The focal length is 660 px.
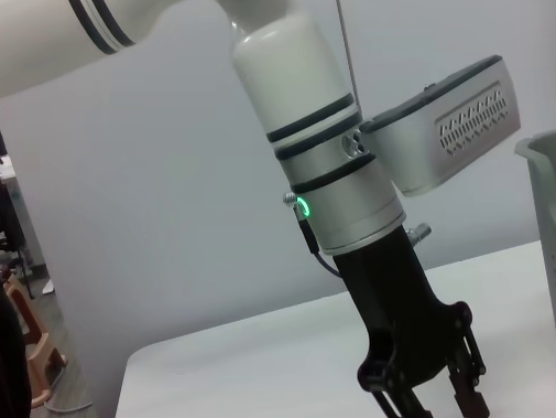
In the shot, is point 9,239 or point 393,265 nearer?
point 393,265

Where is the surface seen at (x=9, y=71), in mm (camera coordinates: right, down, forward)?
(-159, -81, 402)

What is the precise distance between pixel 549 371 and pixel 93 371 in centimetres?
52.0

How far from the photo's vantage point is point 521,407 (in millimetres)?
500

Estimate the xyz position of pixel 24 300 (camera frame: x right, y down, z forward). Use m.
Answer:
(-0.902, 0.326, 2.417)

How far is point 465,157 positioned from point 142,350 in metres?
0.513

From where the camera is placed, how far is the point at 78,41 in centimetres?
39.7

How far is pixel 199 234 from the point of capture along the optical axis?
2.591ft

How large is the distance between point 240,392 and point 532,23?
52.1cm

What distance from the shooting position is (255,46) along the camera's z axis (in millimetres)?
394

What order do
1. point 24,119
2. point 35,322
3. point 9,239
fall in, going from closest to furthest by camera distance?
point 24,119 → point 35,322 → point 9,239

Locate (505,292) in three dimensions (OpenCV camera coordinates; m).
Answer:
(0.237, 0.087, 0.691)

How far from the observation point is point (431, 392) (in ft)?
1.794

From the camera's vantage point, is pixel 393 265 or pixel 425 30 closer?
pixel 393 265

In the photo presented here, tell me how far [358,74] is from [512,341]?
349 millimetres

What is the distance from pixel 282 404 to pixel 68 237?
1.111 feet

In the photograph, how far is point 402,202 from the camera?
81.4 cm

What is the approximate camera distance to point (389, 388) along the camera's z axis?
412mm

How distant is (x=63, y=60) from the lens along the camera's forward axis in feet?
1.329

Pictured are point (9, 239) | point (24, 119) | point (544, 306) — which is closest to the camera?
point (544, 306)

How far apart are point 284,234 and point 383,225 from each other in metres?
0.401

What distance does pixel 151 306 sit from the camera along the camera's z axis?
0.799 m

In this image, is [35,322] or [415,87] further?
[35,322]
